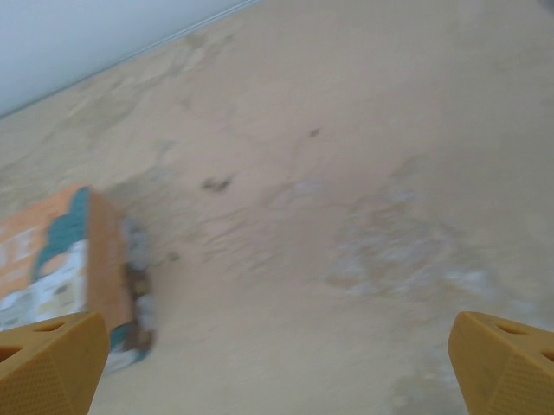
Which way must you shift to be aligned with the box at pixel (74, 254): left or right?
left
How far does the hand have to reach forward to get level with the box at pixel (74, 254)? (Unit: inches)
4.6
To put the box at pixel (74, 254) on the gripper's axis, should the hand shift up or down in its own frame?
down
